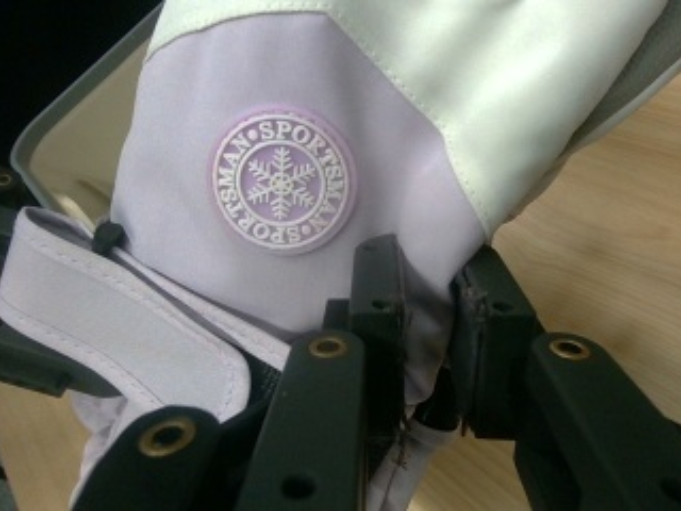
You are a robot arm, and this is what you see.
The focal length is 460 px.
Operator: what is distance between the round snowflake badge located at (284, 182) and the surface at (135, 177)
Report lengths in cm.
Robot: 3.6 cm
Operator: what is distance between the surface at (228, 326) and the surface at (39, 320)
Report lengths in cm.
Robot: 5.7 cm
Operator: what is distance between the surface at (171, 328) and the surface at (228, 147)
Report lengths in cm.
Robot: 3.9 cm
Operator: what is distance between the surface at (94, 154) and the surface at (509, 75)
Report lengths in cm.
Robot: 38.4 cm
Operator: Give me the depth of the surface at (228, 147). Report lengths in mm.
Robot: 96 mm
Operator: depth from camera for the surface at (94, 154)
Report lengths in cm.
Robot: 38.8 cm
